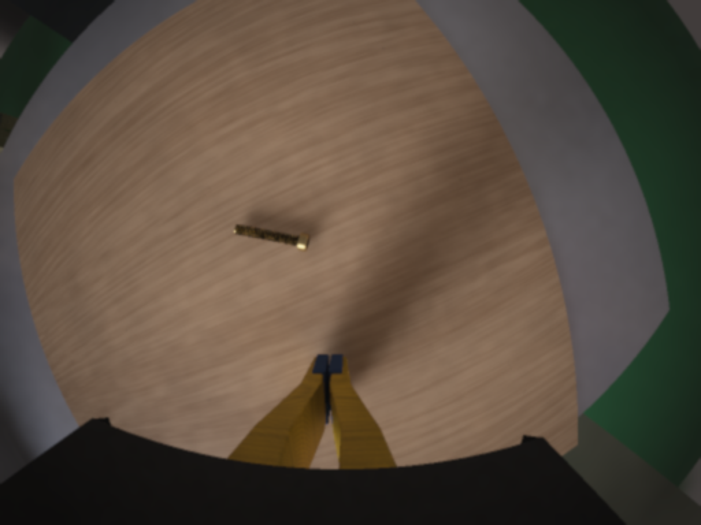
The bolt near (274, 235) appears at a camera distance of 0.117 m.
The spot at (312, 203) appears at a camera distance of 0.121 m.
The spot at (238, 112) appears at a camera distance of 0.120 m.
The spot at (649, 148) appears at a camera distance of 0.714 m.
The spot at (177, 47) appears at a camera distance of 0.118 m.
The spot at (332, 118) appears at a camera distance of 0.119 m.
